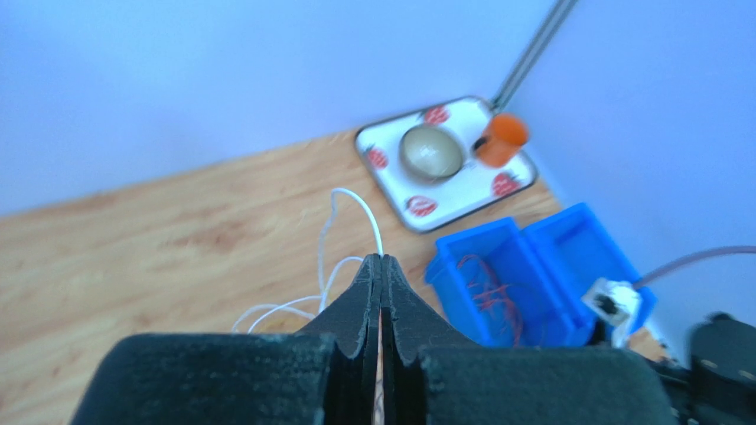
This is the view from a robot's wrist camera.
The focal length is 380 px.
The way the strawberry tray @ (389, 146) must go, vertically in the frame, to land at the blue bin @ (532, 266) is down.
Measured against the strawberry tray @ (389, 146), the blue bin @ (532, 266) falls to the right in the image.
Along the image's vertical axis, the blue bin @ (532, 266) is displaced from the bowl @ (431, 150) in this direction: down.
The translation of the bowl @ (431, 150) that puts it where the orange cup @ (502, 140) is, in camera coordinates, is 155 mm to the right, 27 mm up and 30 mm forward.
